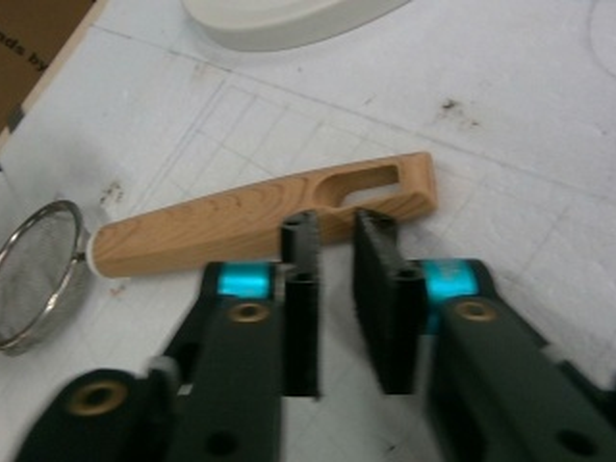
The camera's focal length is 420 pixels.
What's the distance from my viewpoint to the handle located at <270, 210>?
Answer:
about 11.5 cm
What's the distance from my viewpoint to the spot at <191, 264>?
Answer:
about 13.4 cm
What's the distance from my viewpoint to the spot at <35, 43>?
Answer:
about 136.2 cm
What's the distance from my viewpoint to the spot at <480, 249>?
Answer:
about 9.9 cm
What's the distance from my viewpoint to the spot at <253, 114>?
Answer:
about 16.3 cm
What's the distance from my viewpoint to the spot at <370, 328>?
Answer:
about 8.3 cm
